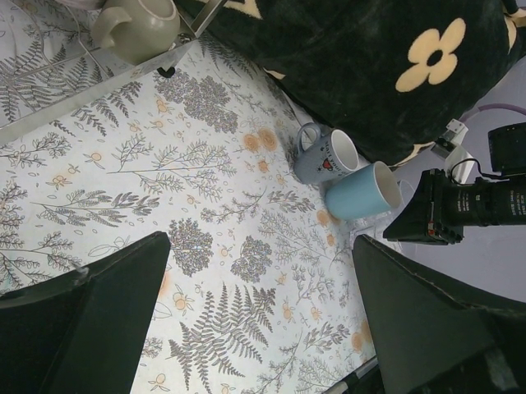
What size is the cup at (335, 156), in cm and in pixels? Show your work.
True size ≈ 9.3 cm
Edges: (298, 152), (357, 159)
Apparent size = sqrt((357 - 298)^2 + (159 - 152)^2) = 59 px
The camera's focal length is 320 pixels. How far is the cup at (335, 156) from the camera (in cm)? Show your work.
Depth = focal length * true size / apparent size = 320 * 9.3 / 59 = 50.4 cm
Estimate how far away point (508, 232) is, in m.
0.652
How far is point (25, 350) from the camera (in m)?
0.064
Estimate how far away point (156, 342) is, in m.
0.292
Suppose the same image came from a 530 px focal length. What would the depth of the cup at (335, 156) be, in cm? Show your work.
Depth = focal length * true size / apparent size = 530 * 9.3 / 59 = 83.5 cm
